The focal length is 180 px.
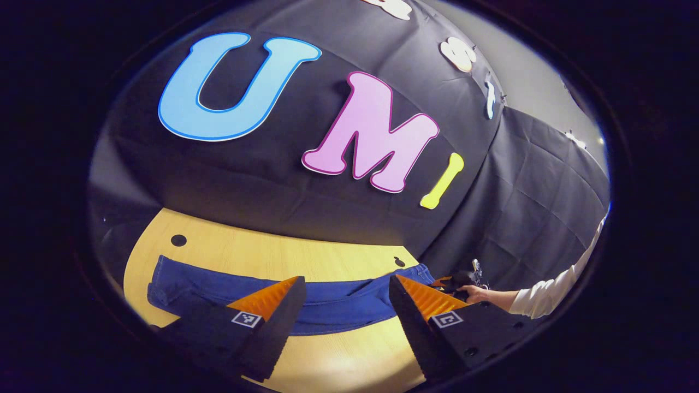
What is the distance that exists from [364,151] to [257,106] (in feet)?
0.94

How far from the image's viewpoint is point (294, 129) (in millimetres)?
335

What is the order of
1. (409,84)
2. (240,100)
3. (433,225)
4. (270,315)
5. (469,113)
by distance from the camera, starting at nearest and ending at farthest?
(270,315), (240,100), (409,84), (469,113), (433,225)

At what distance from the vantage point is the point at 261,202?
1.421 ft

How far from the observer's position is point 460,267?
867 mm

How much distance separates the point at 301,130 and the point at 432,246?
1060 millimetres

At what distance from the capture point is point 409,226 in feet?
2.53

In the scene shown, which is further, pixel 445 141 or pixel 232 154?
pixel 445 141

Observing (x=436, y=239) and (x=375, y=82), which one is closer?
(x=375, y=82)

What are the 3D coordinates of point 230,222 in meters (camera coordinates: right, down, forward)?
(-0.371, 0.080, 0.448)

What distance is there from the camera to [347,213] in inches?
22.11

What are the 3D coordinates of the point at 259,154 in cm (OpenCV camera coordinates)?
(-20.0, -11.4, 34.0)

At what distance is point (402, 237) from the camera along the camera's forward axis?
80.5 centimetres

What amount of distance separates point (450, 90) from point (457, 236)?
2.993 ft

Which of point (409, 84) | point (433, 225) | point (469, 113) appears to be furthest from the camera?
point (433, 225)

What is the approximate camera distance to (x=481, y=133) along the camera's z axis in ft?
2.06

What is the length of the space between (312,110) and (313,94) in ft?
0.14

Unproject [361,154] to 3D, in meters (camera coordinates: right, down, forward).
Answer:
(0.031, -0.133, 0.435)

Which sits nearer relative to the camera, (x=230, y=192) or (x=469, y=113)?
(x=230, y=192)

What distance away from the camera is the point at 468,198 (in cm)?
87.4

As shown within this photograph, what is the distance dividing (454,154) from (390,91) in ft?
1.37

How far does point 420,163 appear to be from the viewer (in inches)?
21.58

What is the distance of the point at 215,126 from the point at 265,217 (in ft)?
1.06
